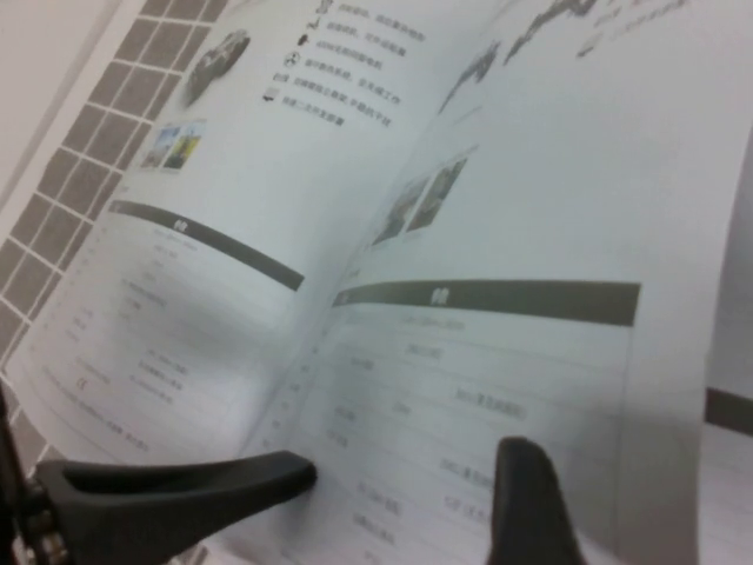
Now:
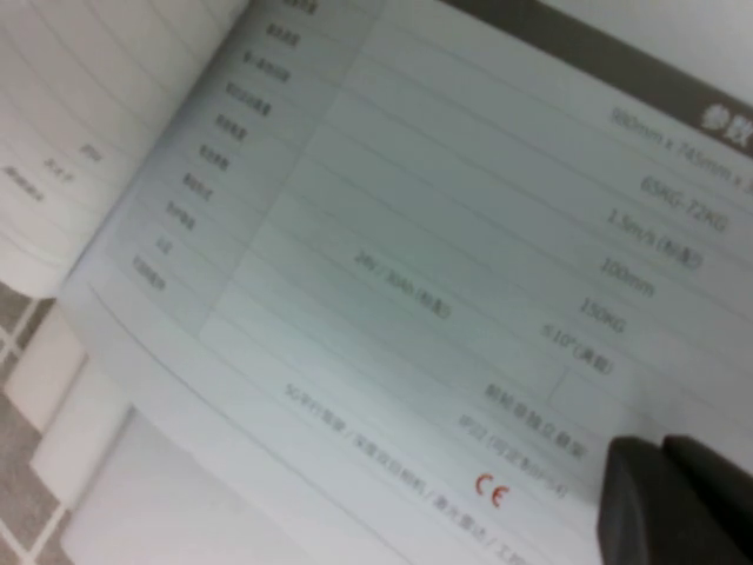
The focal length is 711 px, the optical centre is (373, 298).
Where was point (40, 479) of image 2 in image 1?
out of view
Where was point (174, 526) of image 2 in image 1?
out of view
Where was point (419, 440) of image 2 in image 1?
out of view
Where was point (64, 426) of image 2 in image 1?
out of view
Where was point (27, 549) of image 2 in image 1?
out of view
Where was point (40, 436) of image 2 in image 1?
out of view
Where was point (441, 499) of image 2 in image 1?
out of view
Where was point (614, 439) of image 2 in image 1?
on the gripper
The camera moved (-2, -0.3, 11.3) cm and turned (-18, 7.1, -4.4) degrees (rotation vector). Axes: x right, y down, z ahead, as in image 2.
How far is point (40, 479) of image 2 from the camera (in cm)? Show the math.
In image 1: out of view, so can't triangulate
Estimated depth ≈ 19.8 cm
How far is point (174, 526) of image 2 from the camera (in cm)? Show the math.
In image 1: out of view, so can't triangulate
Estimated depth ≈ 16.5 cm
